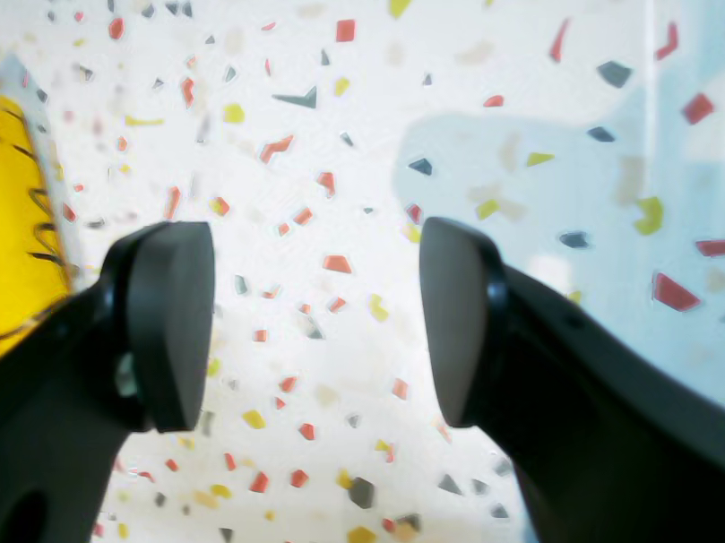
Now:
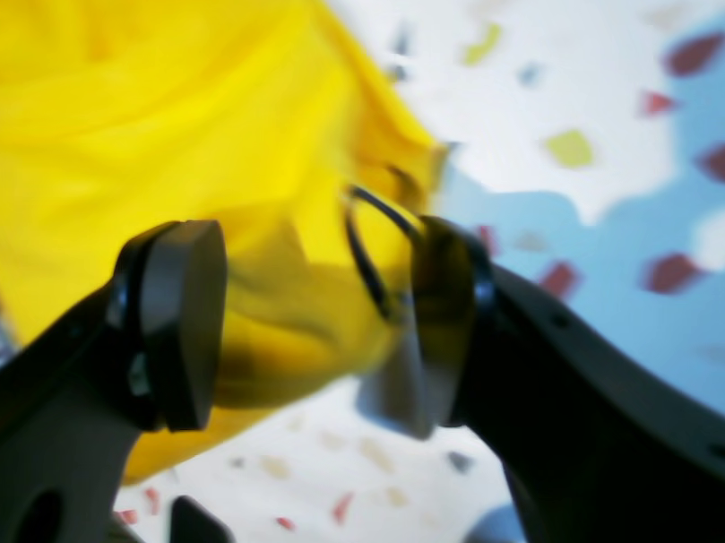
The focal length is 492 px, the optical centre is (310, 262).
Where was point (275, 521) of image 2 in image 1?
out of view
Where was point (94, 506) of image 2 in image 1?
on the gripper
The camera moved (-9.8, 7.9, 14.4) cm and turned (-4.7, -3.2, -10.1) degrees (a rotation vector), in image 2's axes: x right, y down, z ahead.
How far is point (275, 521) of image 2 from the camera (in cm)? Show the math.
In image 1: out of view, so can't triangulate
Depth ≈ 17.9 cm
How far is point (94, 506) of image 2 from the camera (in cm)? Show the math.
In image 1: it moves with the camera, so can't triangulate
Depth ≈ 7.8 cm
